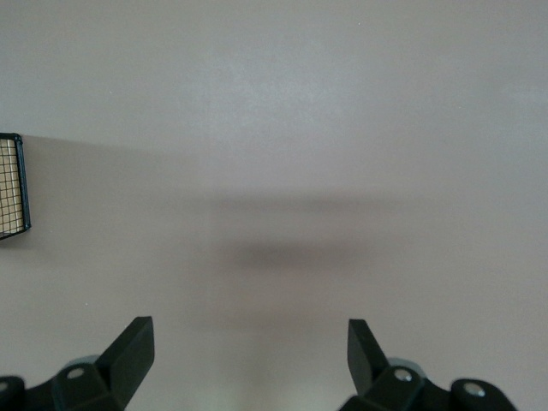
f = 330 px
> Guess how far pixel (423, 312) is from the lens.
About 575 mm
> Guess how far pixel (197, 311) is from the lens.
About 579 mm
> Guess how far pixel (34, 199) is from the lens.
About 545 mm
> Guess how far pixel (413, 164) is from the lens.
About 527 mm
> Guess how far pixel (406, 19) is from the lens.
About 487 mm
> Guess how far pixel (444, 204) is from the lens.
About 539 mm
